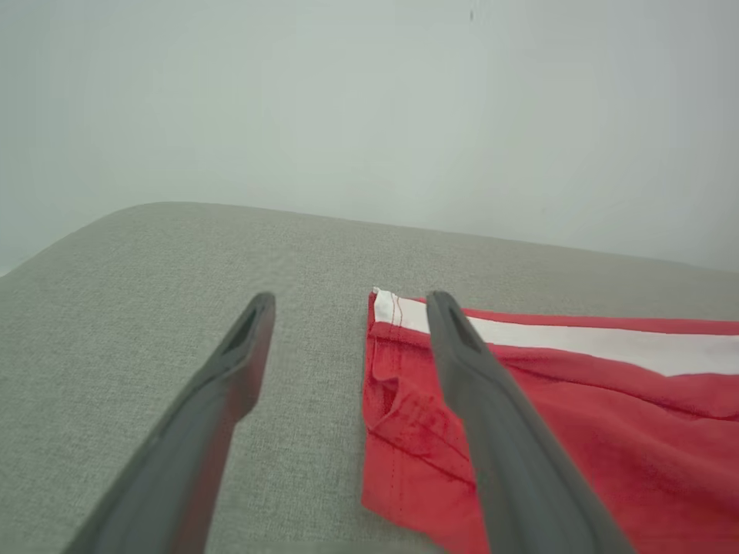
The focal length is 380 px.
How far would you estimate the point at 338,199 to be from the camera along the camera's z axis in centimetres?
63.5

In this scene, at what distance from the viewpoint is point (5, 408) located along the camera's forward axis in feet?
0.625

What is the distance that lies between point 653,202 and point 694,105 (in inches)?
5.74

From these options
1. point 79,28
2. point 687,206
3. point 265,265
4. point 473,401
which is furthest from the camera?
point 687,206

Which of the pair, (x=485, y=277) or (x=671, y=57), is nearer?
(x=485, y=277)

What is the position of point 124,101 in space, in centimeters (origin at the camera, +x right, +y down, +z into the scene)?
(-38.3, -27.5, 56.3)

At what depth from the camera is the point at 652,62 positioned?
0.535 m

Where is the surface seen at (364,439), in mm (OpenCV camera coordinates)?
(-3, 90, 203)

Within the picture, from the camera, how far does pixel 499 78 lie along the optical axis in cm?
54.9

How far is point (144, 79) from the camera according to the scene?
55.0 centimetres

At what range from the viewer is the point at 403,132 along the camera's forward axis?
585 mm

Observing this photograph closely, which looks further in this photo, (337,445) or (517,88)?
(517,88)

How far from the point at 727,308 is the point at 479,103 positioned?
39.3cm

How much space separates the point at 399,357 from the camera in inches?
9.33

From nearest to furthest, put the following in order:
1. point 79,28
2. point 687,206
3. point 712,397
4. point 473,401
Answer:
point 473,401 → point 712,397 → point 79,28 → point 687,206

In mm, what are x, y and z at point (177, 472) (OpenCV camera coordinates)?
(-31, 32, 57)

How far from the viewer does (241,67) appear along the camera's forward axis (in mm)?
544

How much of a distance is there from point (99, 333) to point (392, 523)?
0.226 meters

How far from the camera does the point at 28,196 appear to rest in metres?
0.635

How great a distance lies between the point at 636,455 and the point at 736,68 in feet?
2.095

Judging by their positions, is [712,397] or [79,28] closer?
[712,397]

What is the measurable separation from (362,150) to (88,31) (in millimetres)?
438

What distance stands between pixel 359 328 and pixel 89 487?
0.591 ft
